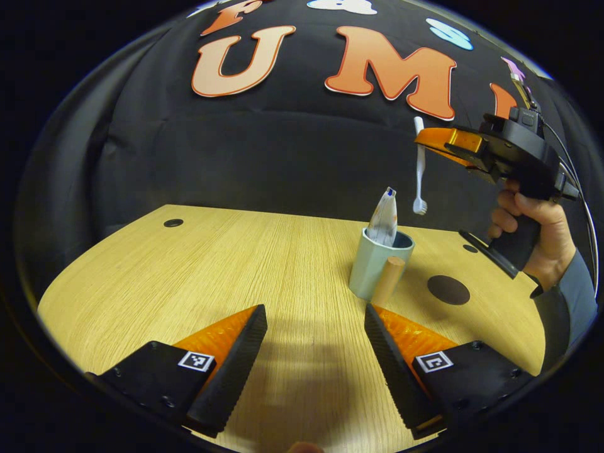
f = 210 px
> Work out how far the surface at (217, 107) is from the camera's viewpoint. Report lengths in centimetres.
About 42.5 cm
> Can you tell how far the surface at (407, 150) is from the camera? Report lengths in centimetres.
About 44.8 cm
> What's the depth to the surface at (187, 280)? Report lengths in centimetres.
About 27.6 cm
> the camera and the surface at (398, 337) less than 20 cm apart? (Y/N)
Y
> Tell me the distance from the viewpoint to the surface at (343, 185). Report lengths in centimetres.
About 52.2 cm
> Tell me how far into the scene the surface at (359, 222) sits, measured from the camera. Report lengths in centimetres.
About 57.2 cm
> Can you tell how far the surface at (367, 356) is from the camera? Report lengths in centimetres.
About 17.8 cm
> Between the surface at (407, 150) and the surface at (343, 185), how far is it? Report lengths in centimetres.
About 21.2 cm
